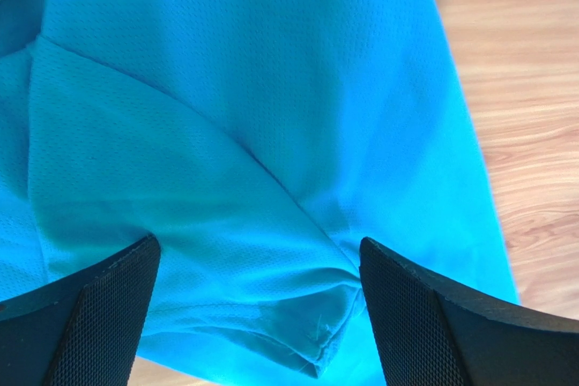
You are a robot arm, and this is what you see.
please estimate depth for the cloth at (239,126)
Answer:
0.132 m
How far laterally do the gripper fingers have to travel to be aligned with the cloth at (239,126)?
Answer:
left: 0.007 m
